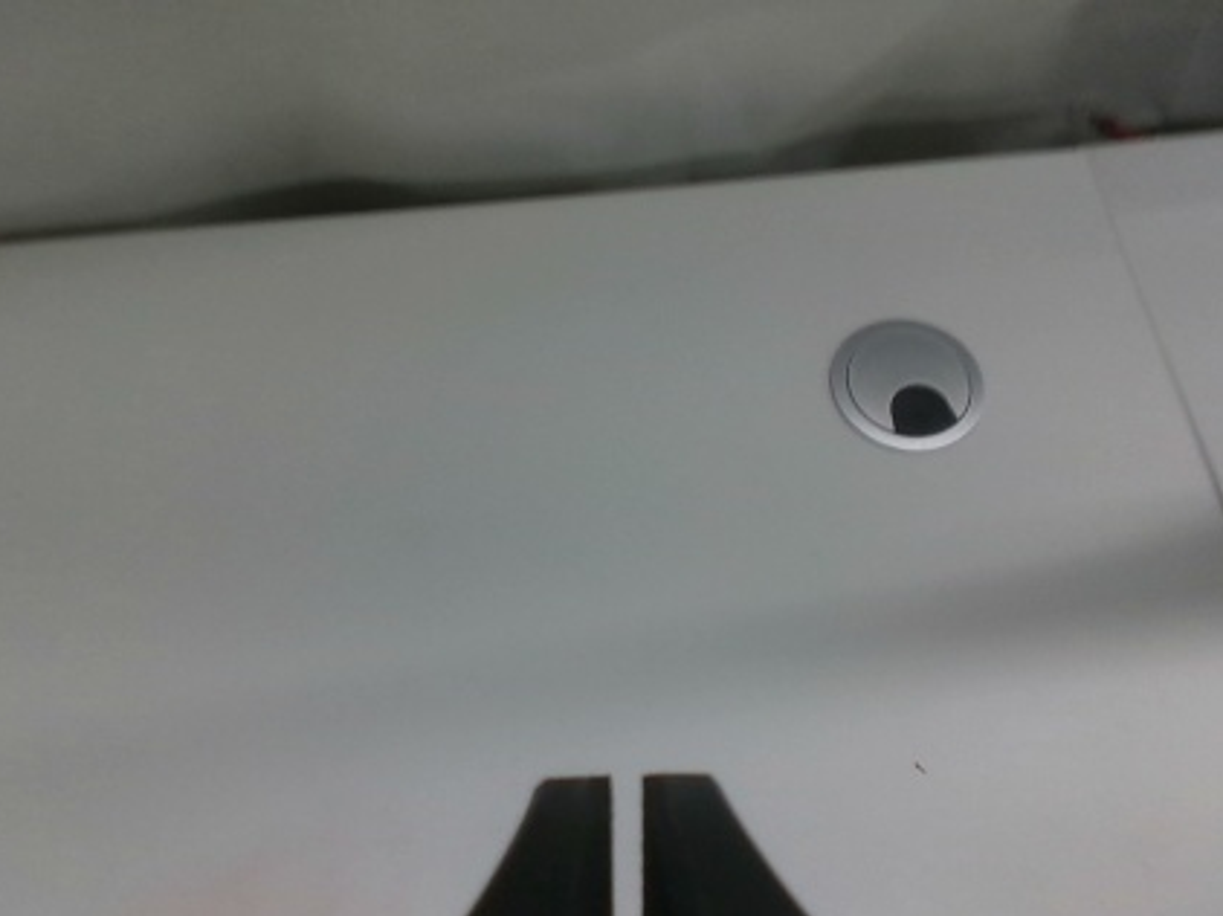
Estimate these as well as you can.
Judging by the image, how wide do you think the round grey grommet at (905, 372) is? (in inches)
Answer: 2 inches
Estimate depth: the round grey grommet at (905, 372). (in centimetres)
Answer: 49 centimetres
